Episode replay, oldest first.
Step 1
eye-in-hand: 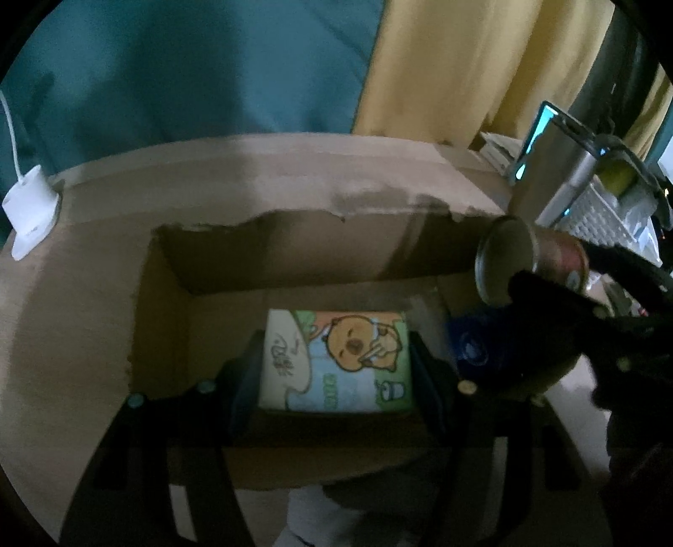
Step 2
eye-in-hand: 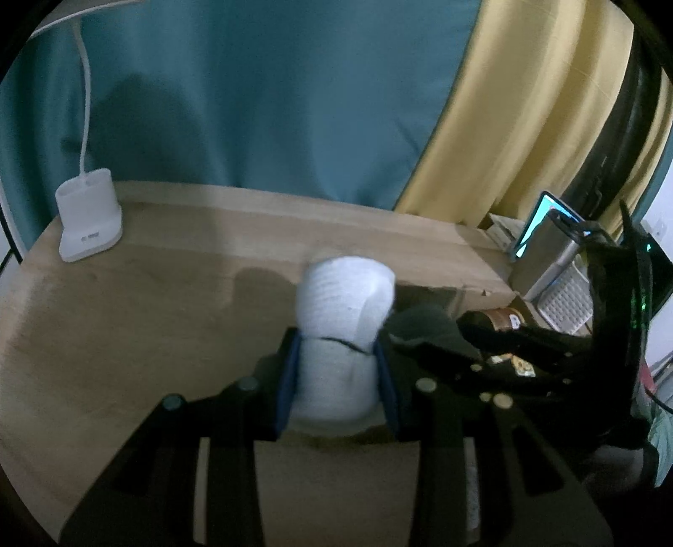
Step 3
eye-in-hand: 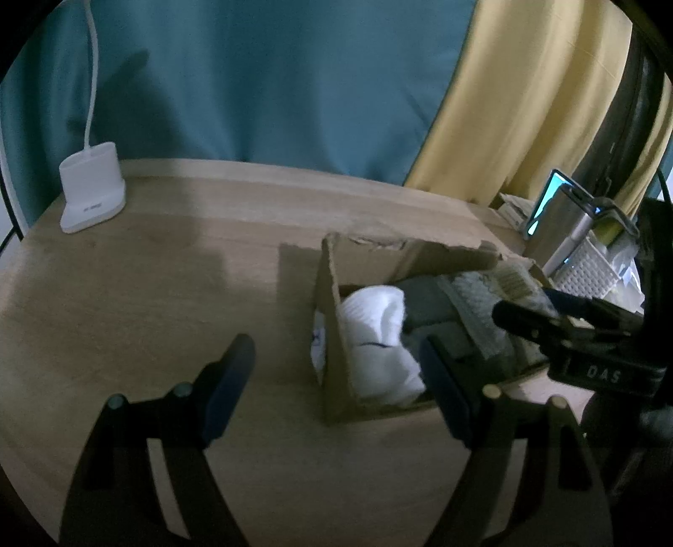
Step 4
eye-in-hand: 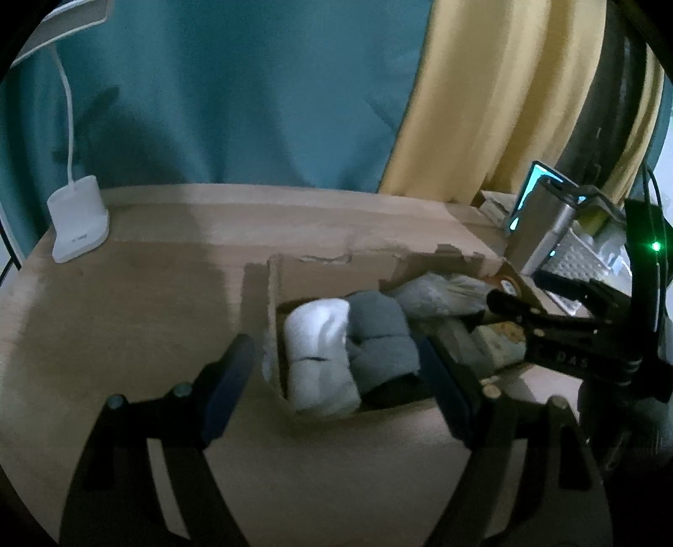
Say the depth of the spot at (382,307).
Approximately 8.1 inches.
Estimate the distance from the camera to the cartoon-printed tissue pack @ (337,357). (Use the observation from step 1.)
The depth is 3.9 inches.
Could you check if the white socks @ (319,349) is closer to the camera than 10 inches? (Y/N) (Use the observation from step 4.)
Y
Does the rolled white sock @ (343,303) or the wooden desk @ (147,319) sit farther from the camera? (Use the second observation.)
My answer is the wooden desk.
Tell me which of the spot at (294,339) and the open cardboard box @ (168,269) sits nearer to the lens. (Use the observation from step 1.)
Should be the spot at (294,339).
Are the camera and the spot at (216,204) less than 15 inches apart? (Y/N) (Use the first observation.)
Y
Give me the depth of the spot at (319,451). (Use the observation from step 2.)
Looks like 6.5 inches.
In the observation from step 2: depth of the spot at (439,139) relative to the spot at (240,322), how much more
5.1 inches more distance.
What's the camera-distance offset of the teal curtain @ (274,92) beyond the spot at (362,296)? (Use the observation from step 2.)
It's 6.4 inches deeper.
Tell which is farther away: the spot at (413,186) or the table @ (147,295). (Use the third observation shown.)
It would be the spot at (413,186).
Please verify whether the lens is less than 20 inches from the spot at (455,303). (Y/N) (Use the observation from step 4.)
Y
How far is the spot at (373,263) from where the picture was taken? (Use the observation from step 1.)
Estimated at 7.1 inches.
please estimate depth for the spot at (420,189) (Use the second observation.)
Approximately 17.4 inches.
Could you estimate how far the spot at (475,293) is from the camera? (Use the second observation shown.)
Close to 9.7 inches.
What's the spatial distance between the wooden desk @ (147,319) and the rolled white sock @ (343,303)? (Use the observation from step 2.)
About 8.1 inches.
